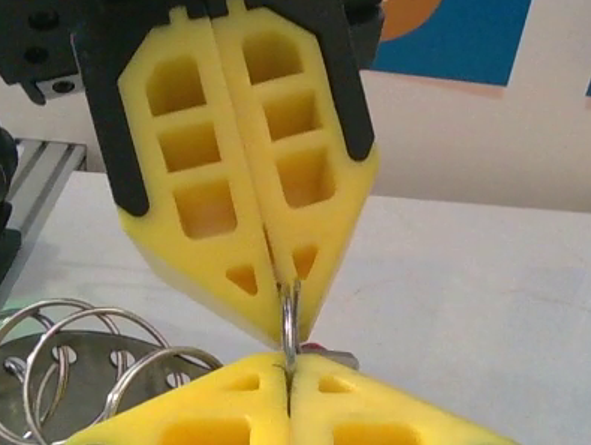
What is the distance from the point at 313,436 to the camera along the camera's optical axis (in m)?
0.069

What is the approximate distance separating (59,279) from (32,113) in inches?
11.23

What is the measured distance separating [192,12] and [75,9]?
0.030 m

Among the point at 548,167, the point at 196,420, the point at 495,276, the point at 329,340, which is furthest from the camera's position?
the point at 548,167

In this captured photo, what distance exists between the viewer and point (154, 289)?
1.486ft

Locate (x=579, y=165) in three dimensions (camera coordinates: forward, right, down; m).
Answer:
(0.777, 0.375, -0.076)

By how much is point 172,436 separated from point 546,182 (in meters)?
0.794

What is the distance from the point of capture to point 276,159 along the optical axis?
4.36 inches

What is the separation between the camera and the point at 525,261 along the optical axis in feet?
1.933

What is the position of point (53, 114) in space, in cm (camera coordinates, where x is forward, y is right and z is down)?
(65.0, -27.5, -12.2)

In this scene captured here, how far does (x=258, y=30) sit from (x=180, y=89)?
0.019 m

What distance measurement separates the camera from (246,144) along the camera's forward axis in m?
0.110

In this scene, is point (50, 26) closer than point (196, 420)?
No

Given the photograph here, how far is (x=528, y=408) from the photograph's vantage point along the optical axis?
1.327 ft

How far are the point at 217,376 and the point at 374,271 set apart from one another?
1.480ft

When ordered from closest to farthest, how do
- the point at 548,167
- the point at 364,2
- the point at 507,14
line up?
the point at 364,2 < the point at 507,14 < the point at 548,167

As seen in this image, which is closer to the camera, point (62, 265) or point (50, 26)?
point (50, 26)

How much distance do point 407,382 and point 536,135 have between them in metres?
0.464

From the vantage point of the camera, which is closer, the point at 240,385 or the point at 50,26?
the point at 240,385

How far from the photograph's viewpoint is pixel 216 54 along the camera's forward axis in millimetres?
109

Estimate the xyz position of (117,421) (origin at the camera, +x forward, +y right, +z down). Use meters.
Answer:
(0.072, -0.021, 0.024)

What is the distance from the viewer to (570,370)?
1.462 ft

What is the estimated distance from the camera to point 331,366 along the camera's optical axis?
0.087 metres
